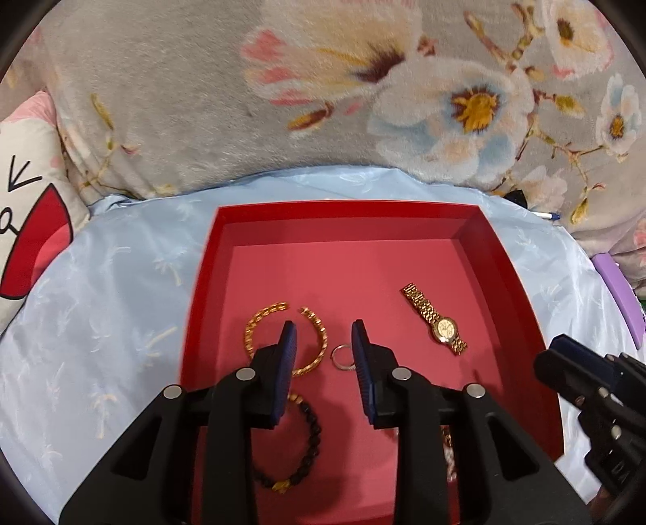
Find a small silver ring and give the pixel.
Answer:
(341,358)

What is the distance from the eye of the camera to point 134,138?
9.27 inches

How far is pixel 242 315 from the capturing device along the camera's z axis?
7.30 inches

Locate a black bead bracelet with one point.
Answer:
(311, 440)

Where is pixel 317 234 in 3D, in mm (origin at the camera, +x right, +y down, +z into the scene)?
(-5, -25, 224)

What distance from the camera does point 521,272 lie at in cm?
22.3

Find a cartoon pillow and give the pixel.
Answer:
[28,226]

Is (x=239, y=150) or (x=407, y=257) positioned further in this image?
(x=239, y=150)

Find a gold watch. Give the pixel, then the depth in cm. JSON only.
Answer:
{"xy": [438, 321], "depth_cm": 18.0}

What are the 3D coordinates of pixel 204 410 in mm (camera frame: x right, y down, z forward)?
(-38, 47, 62)

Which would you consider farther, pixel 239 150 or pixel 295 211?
pixel 239 150

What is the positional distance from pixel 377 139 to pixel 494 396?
0.30 meters

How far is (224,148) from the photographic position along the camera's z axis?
27.7cm

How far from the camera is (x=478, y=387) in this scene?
0.06 metres

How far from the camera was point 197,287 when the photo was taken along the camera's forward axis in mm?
145

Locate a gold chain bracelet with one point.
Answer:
[259, 319]

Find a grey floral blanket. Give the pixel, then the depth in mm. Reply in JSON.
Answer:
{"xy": [202, 101], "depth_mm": 217}

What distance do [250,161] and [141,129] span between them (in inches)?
6.56

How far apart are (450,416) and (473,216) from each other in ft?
0.68

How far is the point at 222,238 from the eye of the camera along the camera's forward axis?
0.20 metres

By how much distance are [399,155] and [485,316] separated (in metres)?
0.22

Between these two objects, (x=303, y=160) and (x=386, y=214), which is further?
(x=303, y=160)

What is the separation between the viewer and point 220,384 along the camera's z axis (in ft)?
0.23
